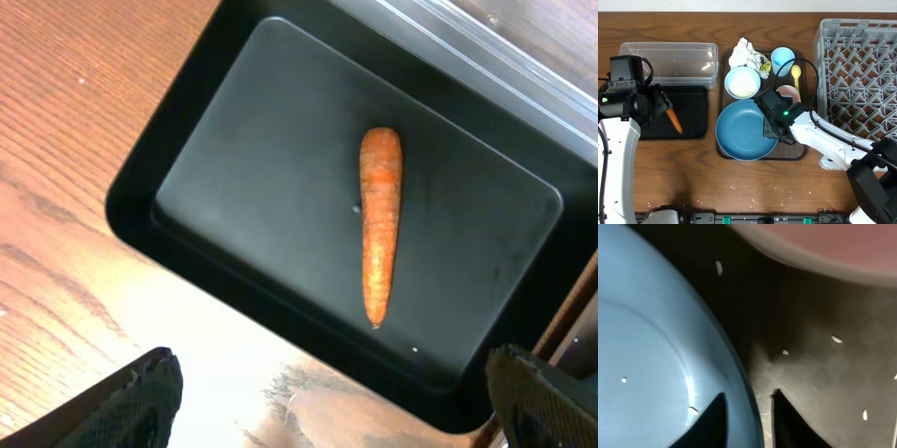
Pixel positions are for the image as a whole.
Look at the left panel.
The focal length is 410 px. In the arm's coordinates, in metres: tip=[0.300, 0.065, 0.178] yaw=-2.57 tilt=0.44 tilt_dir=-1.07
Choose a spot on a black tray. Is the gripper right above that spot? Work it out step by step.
Black tray: pixel (242, 162)
Where the gripper would land: (321, 269)
Offset right in the image ≈ -0.054 m
Offset up in the image ≈ 0.073 m
Image right, in the arm's axes = (cos(yaw), sin(yaw)) = (cos(-2.57), sin(-2.57)) = (-0.841, -0.541)
Image up, in the arm's axes = (-sin(yaw), cos(yaw)) = (0.541, -0.841)
Move = offset right × image right + offset up × image up = -0.054 × (-0.841, -0.541) + 0.073 × (0.541, -0.841) = (0.085, -0.032) m
New position = tip + move = (0.300, 0.065) + (0.085, -0.032) = (0.385, 0.033) m
Distance to move = √(0.085² + (-0.032)²) = 0.091 m
Lined up (within 0.02 m)? 0.091 ≥ 0.02, so no
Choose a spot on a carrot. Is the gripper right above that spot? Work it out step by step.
Carrot: pixel (380, 224)
Where the gripper would land: (321, 269)
Offset right in the image ≈ 0.037 m
Offset up in the image ≈ 0.032 m
Image right, in the arm's axes = (cos(yaw), sin(yaw)) = (cos(-2.57), sin(-2.57)) = (-0.841, -0.541)
Image up, in the arm's axes = (-sin(yaw), cos(yaw)) = (0.541, -0.841)
Move = offset right × image right + offset up × image up = 0.037 × (-0.841, -0.541) + 0.032 × (0.541, -0.841) = (-0.014, -0.047) m
New position = tip + move = (0.300, 0.065) + (-0.014, -0.047) = (0.286, 0.018) m
Distance to move = √((-0.014)² + (-0.047)²) = 0.049 m
Lined up (within 0.02 m)? 0.049 ≥ 0.02, so no
